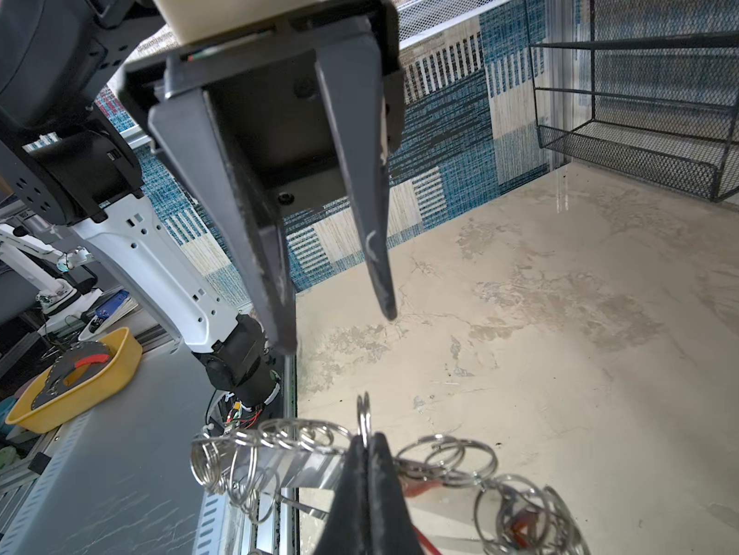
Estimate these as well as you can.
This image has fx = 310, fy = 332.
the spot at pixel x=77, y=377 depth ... 71 cm.
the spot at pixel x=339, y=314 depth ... 62 cm.
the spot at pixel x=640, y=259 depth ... 46 cm.
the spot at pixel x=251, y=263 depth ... 9 cm.
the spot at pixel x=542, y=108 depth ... 71 cm.
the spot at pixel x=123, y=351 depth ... 70 cm.
